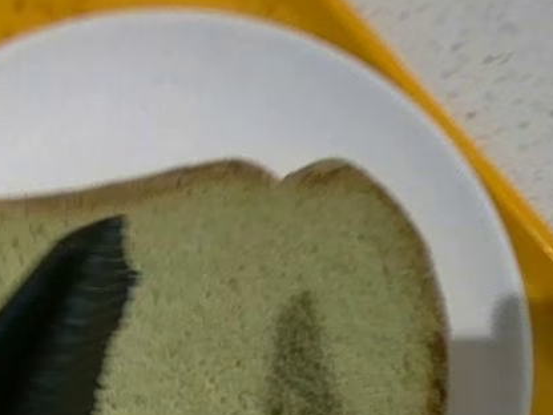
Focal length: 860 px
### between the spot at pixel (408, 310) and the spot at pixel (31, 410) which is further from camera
My answer is the spot at pixel (408, 310).

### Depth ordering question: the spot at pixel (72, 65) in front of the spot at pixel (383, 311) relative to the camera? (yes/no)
No.

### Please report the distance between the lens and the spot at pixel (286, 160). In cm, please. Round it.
Depth: 24 centimeters.

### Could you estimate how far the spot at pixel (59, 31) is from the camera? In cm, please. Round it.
26 centimeters from the camera.

